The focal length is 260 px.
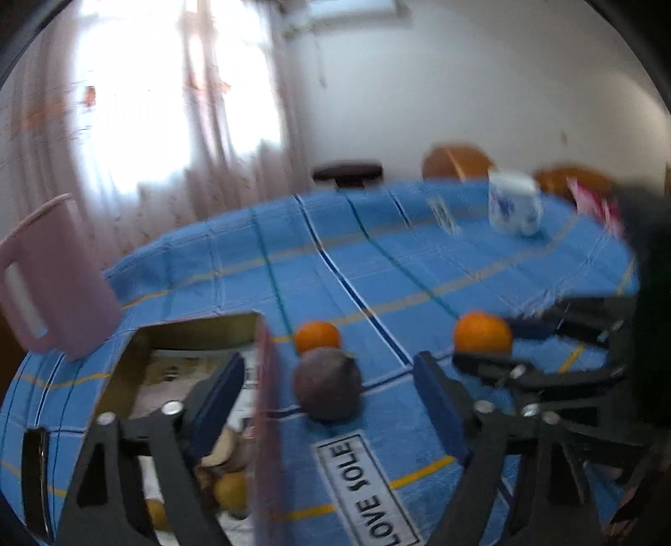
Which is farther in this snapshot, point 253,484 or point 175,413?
point 253,484

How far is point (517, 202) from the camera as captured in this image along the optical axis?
1.095 ft

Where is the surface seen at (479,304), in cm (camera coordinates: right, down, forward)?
(16.4, 1.8, 24.2)

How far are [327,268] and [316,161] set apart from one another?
2380 mm

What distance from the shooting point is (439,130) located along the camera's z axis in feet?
6.299

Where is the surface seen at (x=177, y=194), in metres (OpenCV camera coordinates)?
(-0.738, -0.455, 1.038)

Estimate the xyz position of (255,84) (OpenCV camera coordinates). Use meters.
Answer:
(-0.560, -1.569, 1.465)

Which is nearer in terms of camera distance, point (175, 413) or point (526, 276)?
point (175, 413)

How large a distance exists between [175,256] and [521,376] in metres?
0.436

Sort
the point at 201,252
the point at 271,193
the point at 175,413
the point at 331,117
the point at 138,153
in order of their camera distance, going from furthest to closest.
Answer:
1. the point at 331,117
2. the point at 271,193
3. the point at 138,153
4. the point at 201,252
5. the point at 175,413

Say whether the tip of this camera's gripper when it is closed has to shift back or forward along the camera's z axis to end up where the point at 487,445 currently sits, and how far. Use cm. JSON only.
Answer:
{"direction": "back", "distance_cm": 7.6}

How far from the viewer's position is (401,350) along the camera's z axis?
0.210 meters

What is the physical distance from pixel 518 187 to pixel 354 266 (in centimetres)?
32.4

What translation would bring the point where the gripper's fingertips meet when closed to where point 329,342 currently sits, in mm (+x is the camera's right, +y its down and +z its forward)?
(2, 10, 74)

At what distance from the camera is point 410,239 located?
0.375 metres

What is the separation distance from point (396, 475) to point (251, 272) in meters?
0.300

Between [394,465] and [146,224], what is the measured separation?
1.209 m

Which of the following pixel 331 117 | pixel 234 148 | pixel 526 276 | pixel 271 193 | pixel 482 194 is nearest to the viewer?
pixel 526 276

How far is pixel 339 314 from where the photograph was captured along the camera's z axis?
26.0 cm

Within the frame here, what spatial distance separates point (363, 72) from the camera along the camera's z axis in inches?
69.32

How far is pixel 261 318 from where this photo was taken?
19.9cm

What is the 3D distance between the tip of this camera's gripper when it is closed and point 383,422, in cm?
7.8

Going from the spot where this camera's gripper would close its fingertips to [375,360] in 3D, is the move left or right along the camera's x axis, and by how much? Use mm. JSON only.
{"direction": "right", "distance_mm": 40}

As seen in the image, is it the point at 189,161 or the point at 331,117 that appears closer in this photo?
the point at 189,161

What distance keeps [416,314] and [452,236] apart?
206mm

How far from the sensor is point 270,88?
1.621 m

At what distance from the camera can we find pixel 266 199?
184.1 centimetres
